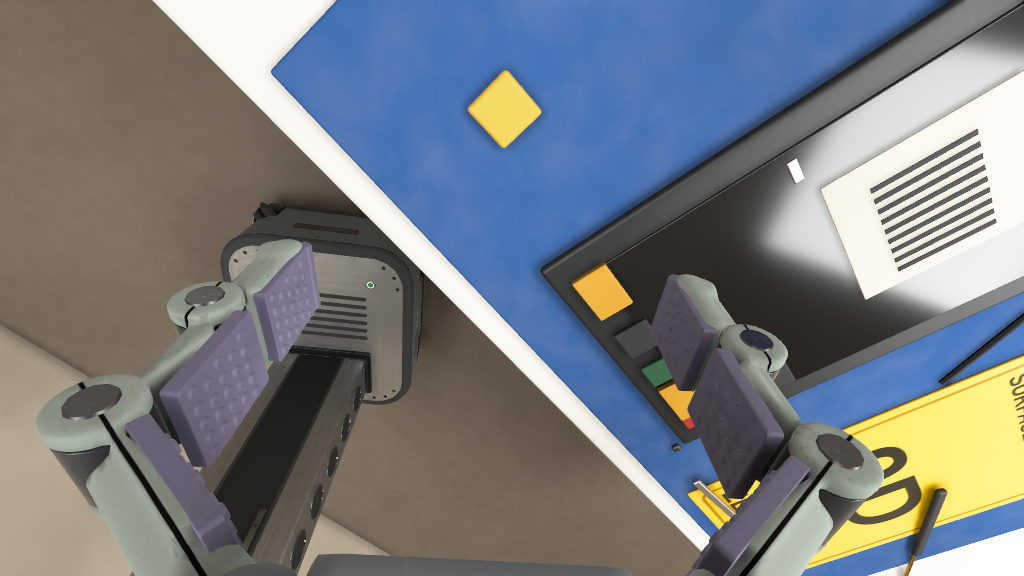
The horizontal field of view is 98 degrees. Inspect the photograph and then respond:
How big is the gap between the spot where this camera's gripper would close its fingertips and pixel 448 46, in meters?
0.241

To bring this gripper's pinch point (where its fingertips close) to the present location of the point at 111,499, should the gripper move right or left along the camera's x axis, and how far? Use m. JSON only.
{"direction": "left", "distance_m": 0.056}

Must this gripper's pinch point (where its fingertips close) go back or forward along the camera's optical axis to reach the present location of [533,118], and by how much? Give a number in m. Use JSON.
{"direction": "forward", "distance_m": 0.190}

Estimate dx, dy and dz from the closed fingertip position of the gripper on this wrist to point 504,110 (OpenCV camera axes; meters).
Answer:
(0.001, -0.129, 0.187)

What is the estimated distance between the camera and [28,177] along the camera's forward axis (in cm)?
110.7

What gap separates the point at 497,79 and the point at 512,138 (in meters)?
0.042

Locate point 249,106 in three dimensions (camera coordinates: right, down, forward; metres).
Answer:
(-0.601, -0.416, 1.027)

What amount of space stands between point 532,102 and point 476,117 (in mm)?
42

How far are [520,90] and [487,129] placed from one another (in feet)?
0.119

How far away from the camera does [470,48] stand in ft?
1.020

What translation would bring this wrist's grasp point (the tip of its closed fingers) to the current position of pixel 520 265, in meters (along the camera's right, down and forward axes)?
(0.014, -0.020, 0.261)

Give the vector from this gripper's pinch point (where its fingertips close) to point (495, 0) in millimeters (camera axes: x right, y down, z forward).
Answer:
(-5, -190, 157)

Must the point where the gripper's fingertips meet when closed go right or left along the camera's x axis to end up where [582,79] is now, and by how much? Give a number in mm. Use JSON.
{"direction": "right", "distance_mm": 57}

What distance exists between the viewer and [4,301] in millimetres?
1295

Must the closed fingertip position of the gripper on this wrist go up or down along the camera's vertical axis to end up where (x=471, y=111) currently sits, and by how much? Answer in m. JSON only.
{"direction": "up", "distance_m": 0.129}

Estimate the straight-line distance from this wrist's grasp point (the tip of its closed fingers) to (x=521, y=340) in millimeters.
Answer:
318

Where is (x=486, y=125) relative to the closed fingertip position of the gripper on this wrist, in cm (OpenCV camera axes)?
(-1.3, -12.0, 19.2)

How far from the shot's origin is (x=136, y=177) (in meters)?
1.110

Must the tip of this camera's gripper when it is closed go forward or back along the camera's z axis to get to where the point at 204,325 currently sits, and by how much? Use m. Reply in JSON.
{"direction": "back", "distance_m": 0.044}

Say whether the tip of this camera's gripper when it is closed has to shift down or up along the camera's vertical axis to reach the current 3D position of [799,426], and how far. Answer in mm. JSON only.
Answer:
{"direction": "down", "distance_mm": 27}
